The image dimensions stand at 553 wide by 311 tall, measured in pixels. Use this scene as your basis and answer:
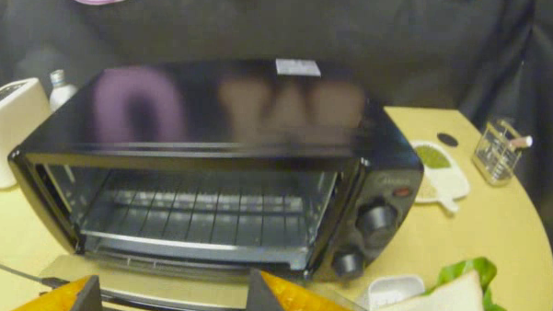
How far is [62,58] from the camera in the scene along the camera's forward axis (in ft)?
1.967

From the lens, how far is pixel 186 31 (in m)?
0.589

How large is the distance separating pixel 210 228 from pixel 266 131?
0.172 meters

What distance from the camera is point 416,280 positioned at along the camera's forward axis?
10.64 inches

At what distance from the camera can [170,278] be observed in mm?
295

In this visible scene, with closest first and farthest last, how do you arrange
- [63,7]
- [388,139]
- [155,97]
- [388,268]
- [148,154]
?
[148,154] → [388,139] → [155,97] → [388,268] → [63,7]

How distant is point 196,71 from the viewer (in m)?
0.315

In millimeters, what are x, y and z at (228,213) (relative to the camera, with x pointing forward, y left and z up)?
(343, 54, -77)

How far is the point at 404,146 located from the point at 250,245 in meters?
0.195

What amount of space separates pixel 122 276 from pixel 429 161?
0.507 m

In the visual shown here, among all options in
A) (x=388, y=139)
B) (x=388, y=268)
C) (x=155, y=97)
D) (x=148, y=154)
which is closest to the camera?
(x=148, y=154)

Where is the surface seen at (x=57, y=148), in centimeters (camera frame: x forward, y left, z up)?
(18.4, 16.3, 0.7)

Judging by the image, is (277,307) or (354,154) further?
(354,154)

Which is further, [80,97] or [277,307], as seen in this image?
[80,97]

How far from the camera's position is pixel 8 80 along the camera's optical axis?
60.9 cm

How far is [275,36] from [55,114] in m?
0.494

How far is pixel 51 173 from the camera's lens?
21.1 cm

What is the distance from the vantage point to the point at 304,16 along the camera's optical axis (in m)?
0.571

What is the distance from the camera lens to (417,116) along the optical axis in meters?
0.658

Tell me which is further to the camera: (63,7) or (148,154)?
(63,7)

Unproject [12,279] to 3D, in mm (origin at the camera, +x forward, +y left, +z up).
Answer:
(241, 318, -188)

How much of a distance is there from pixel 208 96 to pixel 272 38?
0.416 metres

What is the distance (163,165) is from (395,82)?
638 mm
